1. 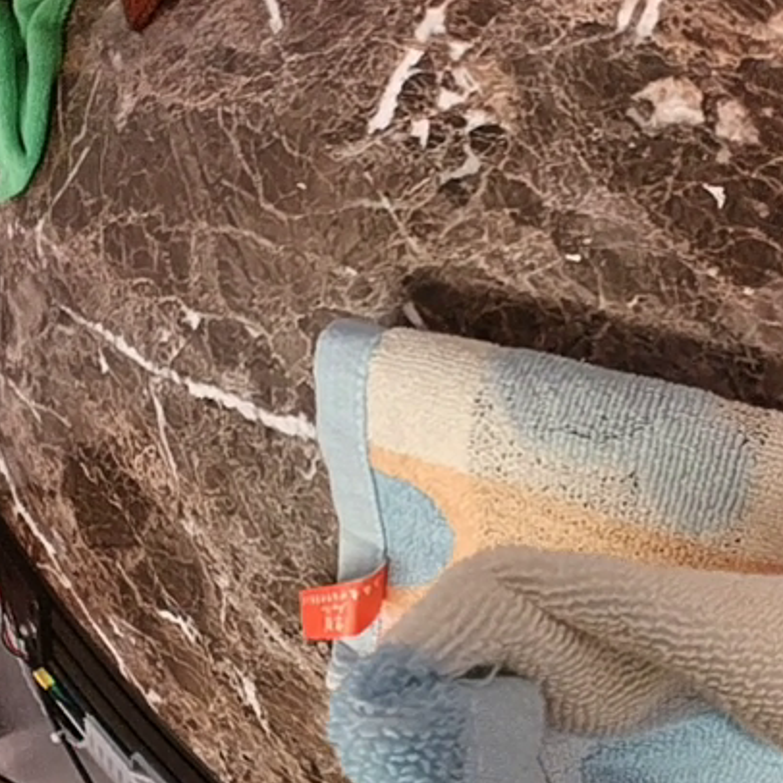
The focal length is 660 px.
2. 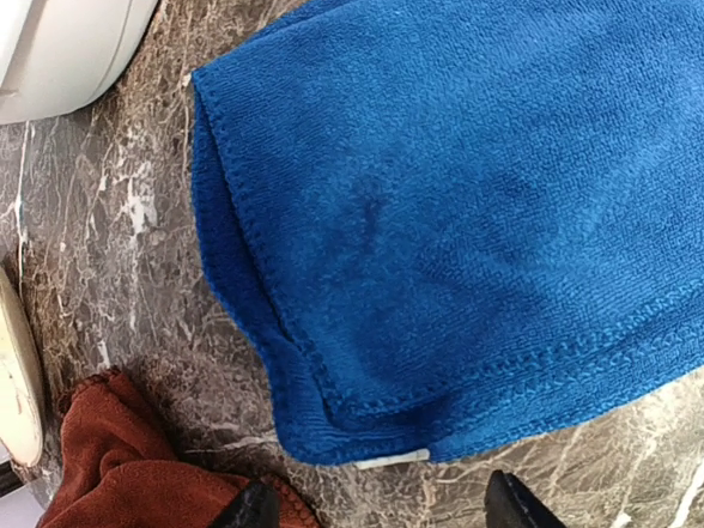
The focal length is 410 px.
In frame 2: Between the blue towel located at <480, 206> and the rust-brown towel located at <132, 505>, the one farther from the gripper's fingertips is the rust-brown towel.
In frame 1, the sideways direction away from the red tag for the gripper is right.
